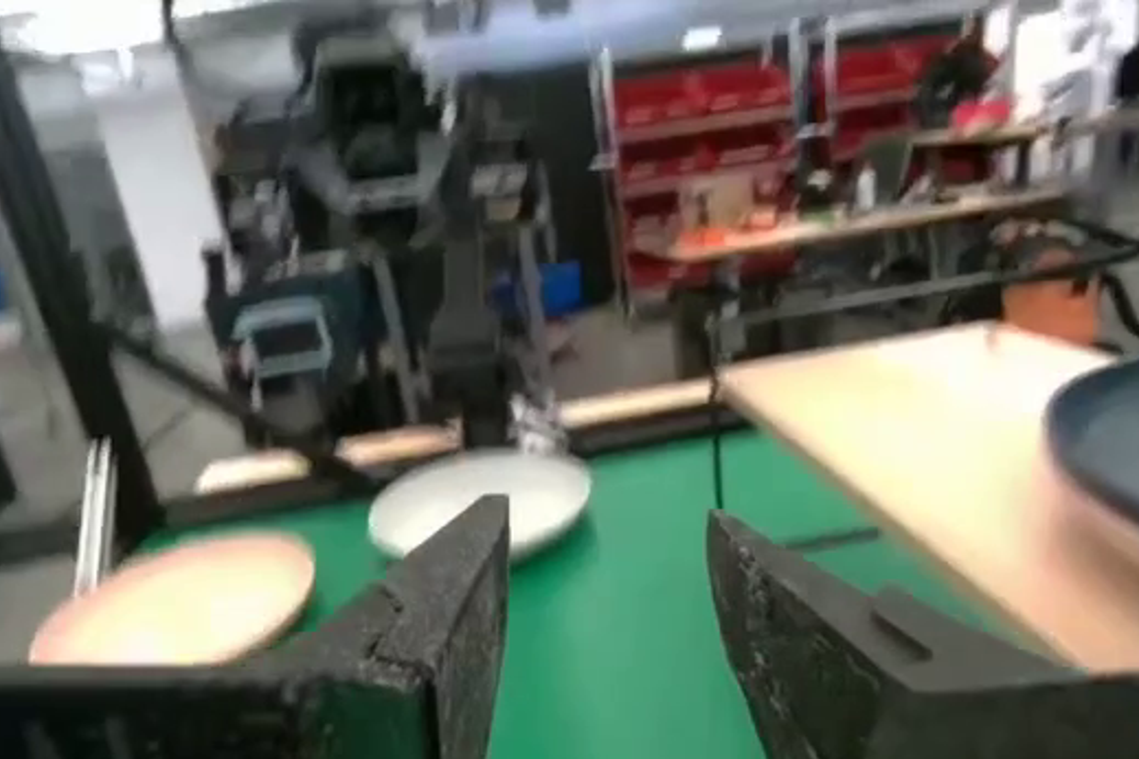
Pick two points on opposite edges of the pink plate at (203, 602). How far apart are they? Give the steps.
Real size: about 18.9 cm
Opposite edges: (38, 630), (313, 584)
Apparent size = sqrt((313 - 38)^2 + (630 - 584)^2) = 279 px
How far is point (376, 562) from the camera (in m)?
0.575
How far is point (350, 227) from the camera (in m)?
0.389
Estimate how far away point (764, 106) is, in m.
3.590
